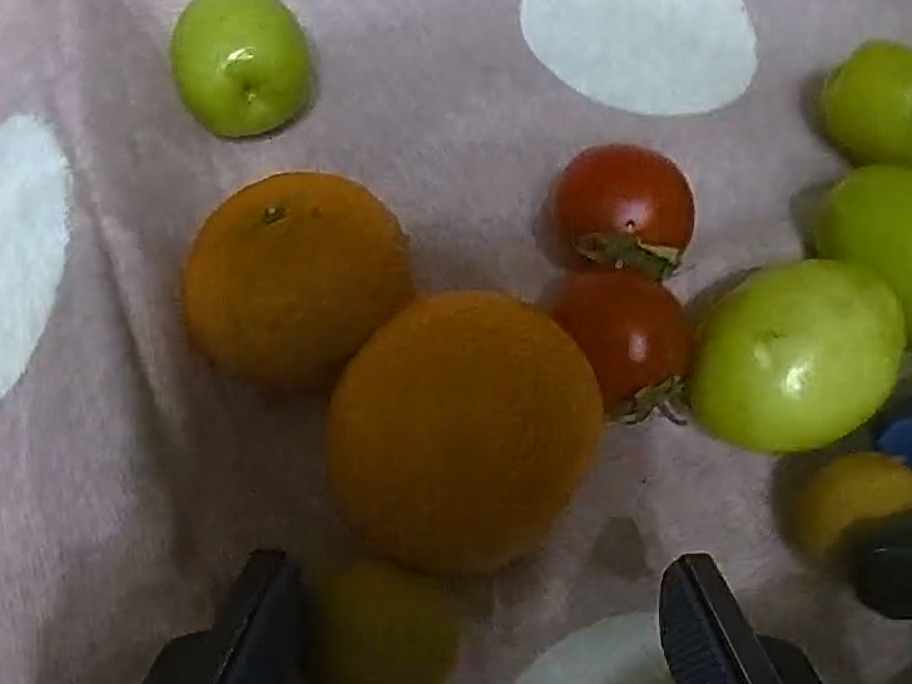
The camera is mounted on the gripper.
A pointer held at the red tomato near (624,211) should indicate the yellow-brown round fruit near (464,420). Which way in the image does it aim horizontally, left or right?
left
With the camera turned upside down around its lens axis, which side of the yellow-brown round fruit near (464,420) would the red tomato near (624,211) be on, left or right?
left
